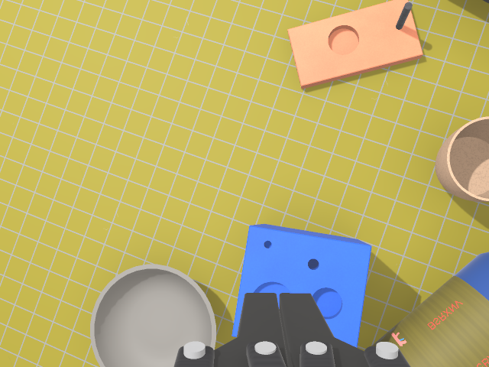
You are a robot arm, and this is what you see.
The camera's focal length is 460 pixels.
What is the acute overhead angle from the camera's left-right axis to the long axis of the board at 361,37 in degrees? 13
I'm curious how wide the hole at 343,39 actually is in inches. 0.8
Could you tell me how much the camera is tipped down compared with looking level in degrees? 81
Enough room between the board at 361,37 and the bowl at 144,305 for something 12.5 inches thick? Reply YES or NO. NO
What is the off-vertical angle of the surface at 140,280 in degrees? 44
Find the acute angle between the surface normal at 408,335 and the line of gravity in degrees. 65
